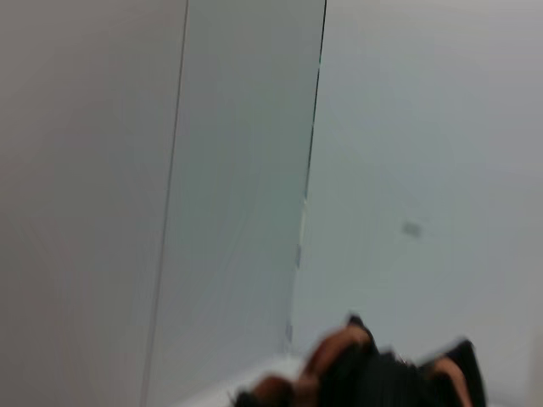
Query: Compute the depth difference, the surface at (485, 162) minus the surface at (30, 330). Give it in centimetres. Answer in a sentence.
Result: In this image, the surface at (485, 162) is behind the surface at (30, 330) by roughly 38.0 cm.
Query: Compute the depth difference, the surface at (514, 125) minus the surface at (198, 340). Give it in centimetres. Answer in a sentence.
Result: In this image, the surface at (514, 125) is behind the surface at (198, 340) by roughly 11.3 cm.
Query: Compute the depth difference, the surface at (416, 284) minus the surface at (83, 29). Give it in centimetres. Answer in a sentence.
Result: In this image, the surface at (416, 284) is behind the surface at (83, 29) by roughly 41.2 cm.
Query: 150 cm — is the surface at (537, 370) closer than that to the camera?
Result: yep
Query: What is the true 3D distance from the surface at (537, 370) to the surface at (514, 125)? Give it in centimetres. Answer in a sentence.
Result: From the surface at (537, 370) to the surface at (514, 125) it is 39.8 cm.
